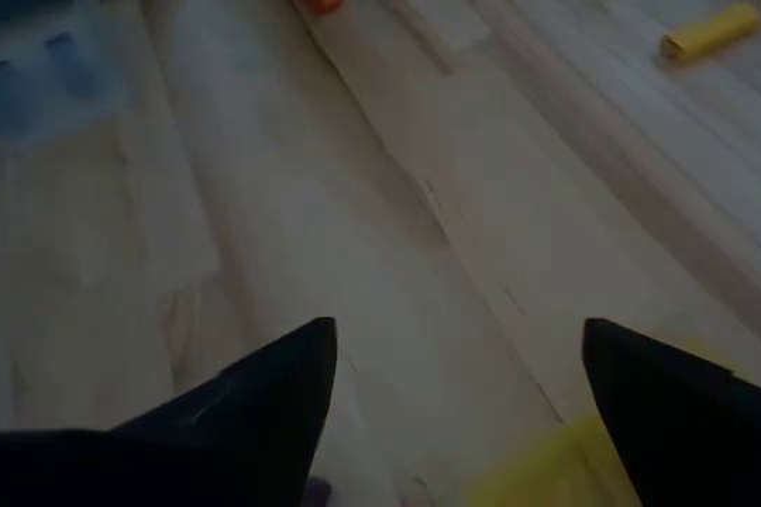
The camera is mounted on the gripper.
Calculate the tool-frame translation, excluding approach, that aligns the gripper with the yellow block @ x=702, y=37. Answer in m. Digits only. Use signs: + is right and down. (0.206, -0.091)
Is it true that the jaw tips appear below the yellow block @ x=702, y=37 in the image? yes
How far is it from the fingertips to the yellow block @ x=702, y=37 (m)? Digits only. 0.366
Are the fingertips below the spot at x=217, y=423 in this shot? no
